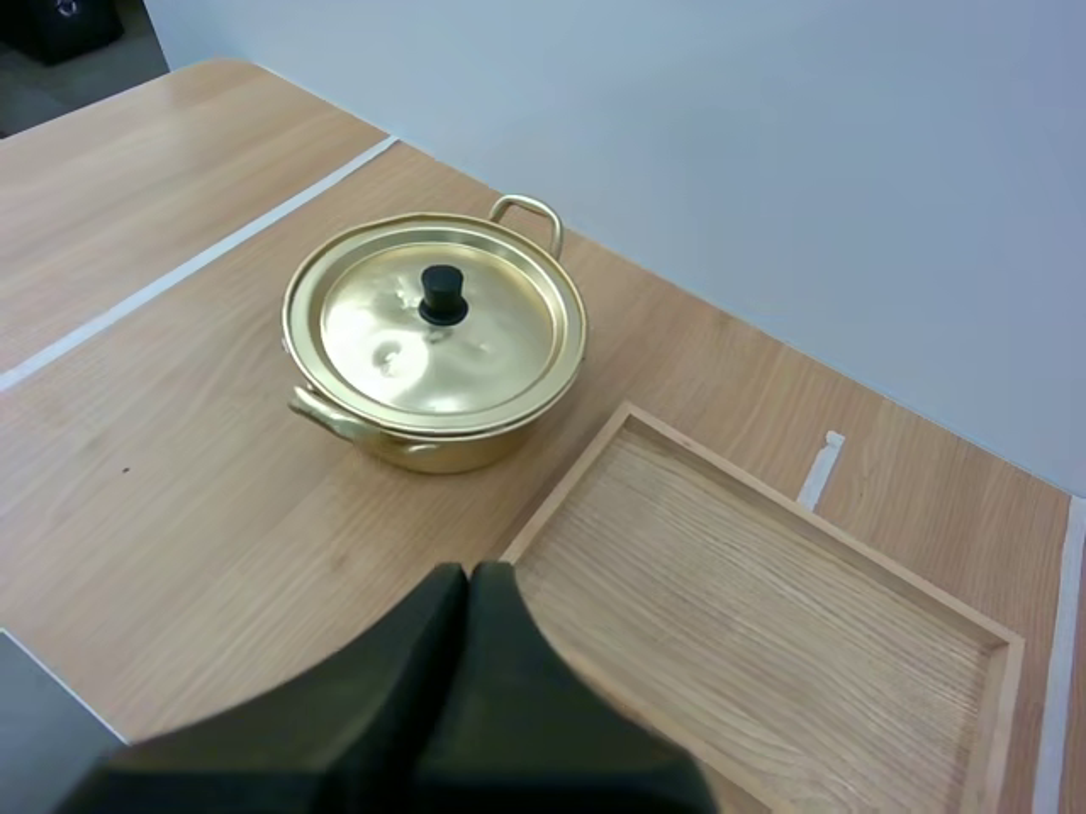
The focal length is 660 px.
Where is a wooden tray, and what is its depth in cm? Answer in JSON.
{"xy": [823, 679], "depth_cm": 34.4}
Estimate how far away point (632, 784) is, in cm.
4.4
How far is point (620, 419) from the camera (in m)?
0.406
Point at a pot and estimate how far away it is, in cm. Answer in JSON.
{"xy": [435, 329], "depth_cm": 36.0}
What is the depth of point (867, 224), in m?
0.408
